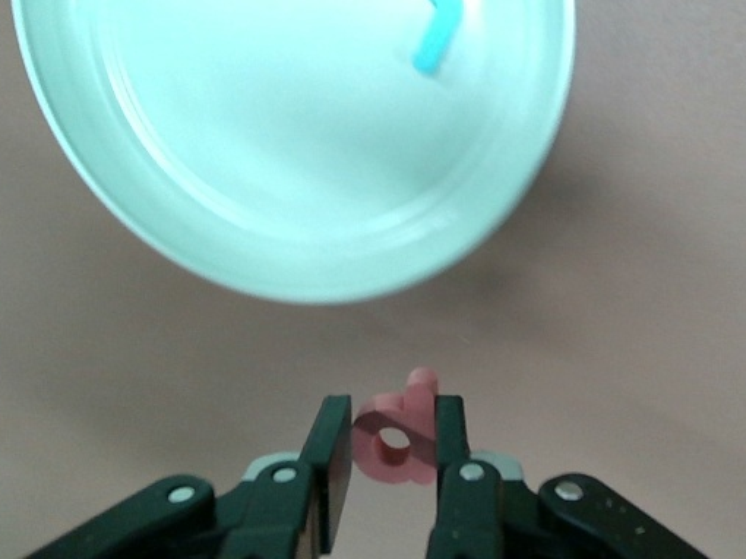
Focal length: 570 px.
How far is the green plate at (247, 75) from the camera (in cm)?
20.5
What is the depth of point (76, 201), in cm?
25.2
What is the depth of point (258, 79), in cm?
22.0
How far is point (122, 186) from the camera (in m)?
0.224
